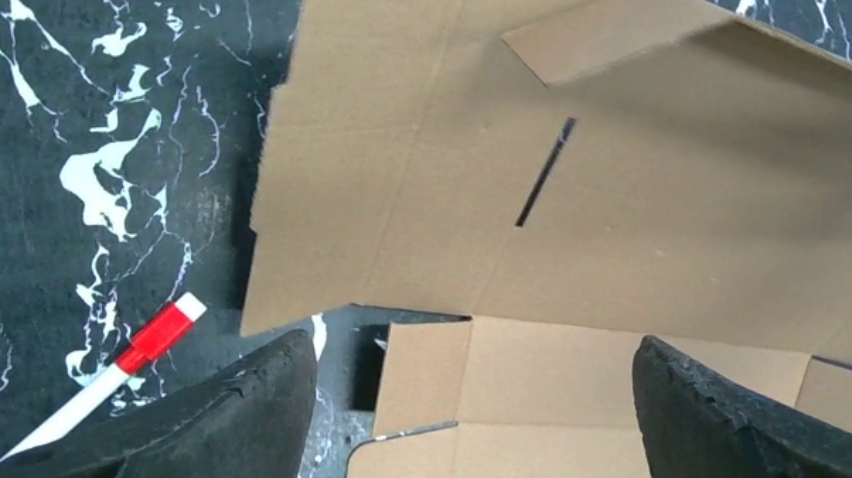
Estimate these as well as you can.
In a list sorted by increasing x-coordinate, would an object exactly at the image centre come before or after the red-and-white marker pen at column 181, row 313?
After.
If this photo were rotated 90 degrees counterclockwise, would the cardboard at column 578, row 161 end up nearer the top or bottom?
Top.
